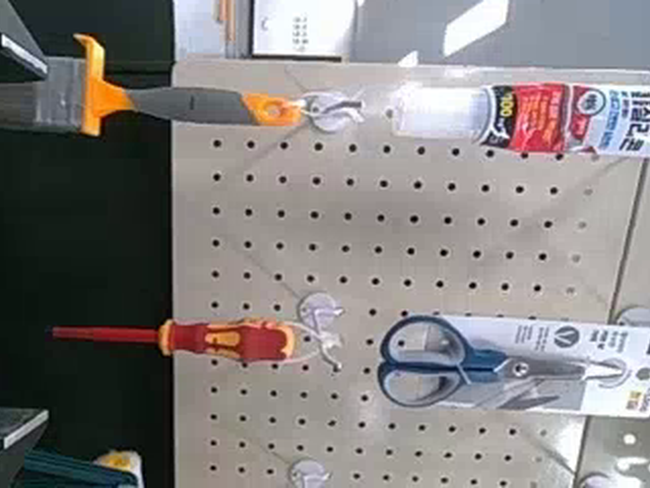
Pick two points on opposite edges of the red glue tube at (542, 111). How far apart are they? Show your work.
Physical span ≈ 4.2 cm
Edge pixels: (542, 151), (543, 83)
Span in the image = √((543 − 542)² + (151 − 83)²) = 68 px
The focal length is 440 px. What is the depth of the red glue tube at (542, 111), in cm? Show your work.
Depth = focal length × physical span / span in the image = 440 × 4.2 / 68 = 27.2 cm
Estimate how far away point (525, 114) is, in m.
0.268
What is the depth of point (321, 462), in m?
0.438
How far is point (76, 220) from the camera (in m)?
0.412
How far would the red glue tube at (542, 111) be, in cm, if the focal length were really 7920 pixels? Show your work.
Depth = focal length × physical span / span in the image = 7920 × 4.2 / 68 = 489.2 cm
